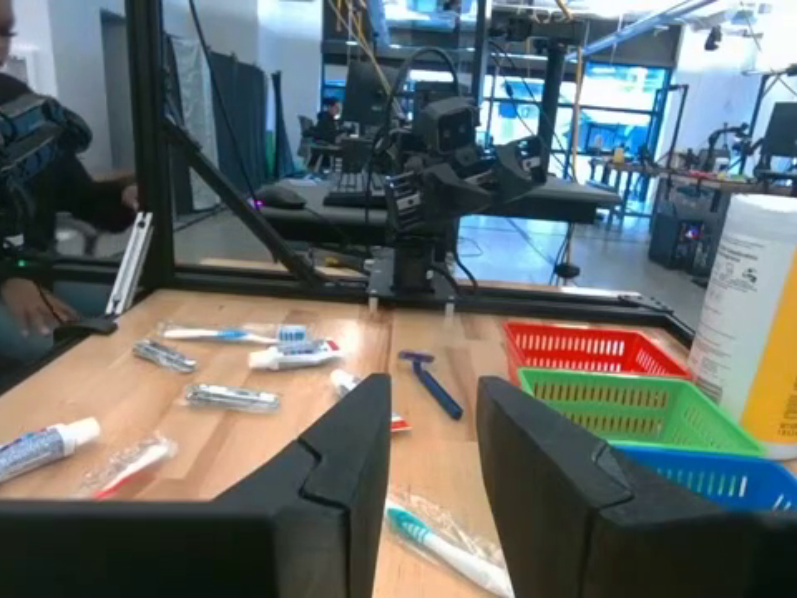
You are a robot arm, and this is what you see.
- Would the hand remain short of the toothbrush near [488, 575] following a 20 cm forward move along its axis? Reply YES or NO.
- NO
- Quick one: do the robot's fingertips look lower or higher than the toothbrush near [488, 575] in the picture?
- higher
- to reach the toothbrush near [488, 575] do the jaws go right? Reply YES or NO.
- YES
